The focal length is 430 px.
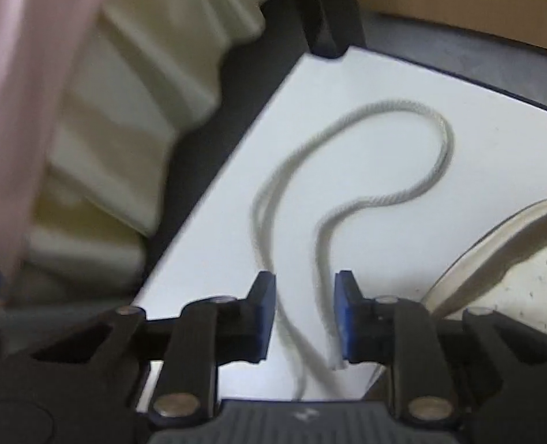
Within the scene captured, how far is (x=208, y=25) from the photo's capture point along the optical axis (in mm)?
544

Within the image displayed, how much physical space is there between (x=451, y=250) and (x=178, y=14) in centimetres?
45.4

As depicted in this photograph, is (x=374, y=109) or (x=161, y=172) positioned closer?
(x=374, y=109)

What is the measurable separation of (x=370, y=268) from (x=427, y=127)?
83 mm

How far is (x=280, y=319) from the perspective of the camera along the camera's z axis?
21.7cm

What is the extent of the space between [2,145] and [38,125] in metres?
0.044

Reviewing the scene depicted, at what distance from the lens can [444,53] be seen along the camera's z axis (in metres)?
0.655

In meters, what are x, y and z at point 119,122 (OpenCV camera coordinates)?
(-0.185, -0.114, 0.479)

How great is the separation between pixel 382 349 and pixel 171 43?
49.6 centimetres

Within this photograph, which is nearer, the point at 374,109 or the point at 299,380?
the point at 299,380

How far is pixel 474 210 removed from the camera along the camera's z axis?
198 mm

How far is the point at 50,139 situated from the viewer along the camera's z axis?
1.307 ft

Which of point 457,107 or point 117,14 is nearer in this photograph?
point 457,107

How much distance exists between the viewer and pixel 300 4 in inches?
8.82

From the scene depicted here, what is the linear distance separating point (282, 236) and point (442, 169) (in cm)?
9.2

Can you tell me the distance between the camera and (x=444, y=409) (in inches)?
2.19

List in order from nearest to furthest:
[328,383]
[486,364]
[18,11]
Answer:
[486,364], [328,383], [18,11]

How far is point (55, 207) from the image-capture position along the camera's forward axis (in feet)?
1.428

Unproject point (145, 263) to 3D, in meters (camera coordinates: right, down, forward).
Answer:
(-0.164, 0.055, 0.534)

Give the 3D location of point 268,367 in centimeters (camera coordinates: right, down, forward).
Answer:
(-0.4, 7.4, 21.1)

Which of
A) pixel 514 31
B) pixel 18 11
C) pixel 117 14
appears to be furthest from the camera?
pixel 514 31

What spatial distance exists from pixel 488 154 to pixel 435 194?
0.036m

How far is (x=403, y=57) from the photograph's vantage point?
0.676 meters
